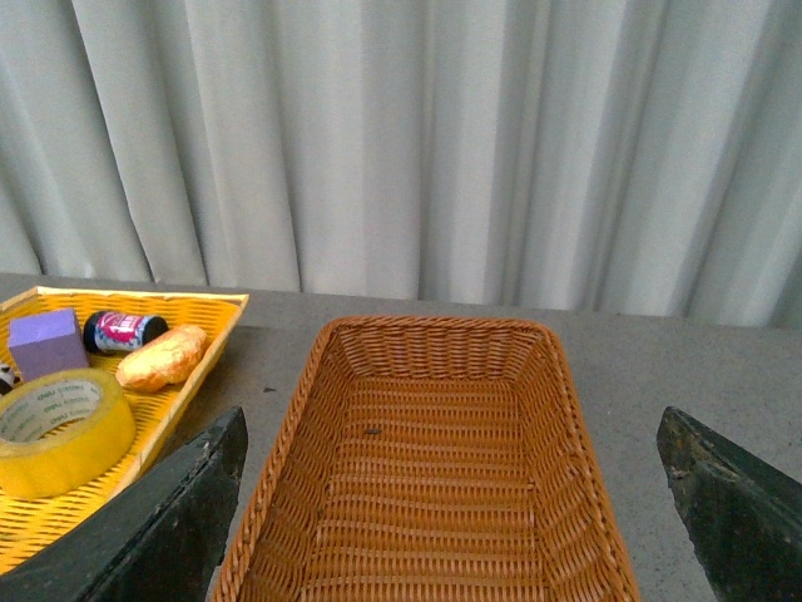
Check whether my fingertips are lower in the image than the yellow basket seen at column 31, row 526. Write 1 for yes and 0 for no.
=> 0
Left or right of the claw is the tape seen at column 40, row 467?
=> left
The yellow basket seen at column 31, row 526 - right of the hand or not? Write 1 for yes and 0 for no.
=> 0
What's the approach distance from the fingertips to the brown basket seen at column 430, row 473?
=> about 9 inches
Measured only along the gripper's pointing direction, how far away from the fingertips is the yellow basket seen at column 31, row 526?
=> about 7 inches
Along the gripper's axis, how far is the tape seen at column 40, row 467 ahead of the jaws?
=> about 8 inches
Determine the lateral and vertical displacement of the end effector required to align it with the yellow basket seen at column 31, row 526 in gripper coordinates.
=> left by 12 inches and down by 11 inches
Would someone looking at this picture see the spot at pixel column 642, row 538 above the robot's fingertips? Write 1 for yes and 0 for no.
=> 0
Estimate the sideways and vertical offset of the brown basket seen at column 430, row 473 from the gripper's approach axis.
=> right by 1 inch and down by 10 inches
